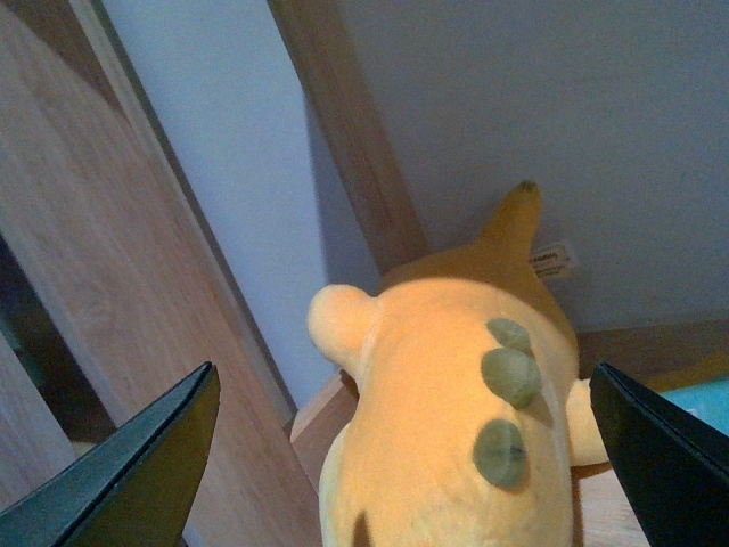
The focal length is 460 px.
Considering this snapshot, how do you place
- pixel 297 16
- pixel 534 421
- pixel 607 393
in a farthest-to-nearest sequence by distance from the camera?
pixel 297 16
pixel 534 421
pixel 607 393

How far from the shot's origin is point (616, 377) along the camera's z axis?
0.093 meters

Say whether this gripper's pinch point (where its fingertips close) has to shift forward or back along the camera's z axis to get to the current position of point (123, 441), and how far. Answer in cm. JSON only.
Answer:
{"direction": "back", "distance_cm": 2.6}

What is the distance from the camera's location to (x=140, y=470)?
0.234ft

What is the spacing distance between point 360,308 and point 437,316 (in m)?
0.056

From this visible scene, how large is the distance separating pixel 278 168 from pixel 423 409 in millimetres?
413

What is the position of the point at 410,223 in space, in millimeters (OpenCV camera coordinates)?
(42, -49, 412)

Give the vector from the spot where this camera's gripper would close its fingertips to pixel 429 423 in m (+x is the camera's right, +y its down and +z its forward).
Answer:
(0.014, 0.025, 0.049)

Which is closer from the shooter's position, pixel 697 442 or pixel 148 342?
pixel 697 442

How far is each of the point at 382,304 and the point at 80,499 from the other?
7.11 inches

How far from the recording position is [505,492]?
0.426 feet

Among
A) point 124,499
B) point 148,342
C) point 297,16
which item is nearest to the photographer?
point 124,499

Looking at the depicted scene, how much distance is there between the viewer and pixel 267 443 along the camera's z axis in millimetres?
236

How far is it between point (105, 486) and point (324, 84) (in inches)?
13.99

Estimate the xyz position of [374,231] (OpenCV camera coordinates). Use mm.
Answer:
(8, -40, 386)

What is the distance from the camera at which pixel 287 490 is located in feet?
0.799

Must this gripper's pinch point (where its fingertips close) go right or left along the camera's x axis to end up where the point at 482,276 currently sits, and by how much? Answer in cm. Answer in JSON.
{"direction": "right", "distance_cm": 5.3}

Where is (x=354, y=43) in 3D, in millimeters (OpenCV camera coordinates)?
(-8, -193, 370)

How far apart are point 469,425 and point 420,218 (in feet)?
0.967

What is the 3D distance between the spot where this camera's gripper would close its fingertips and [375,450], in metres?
0.072

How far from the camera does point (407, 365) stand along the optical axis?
0.179 meters

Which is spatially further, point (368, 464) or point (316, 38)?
point (316, 38)

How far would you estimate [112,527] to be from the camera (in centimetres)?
6.6

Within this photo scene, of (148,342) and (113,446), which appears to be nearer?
(113,446)

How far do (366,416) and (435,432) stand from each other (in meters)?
0.041

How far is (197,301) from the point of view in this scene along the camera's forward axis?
0.710ft

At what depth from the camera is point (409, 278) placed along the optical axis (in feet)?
0.790
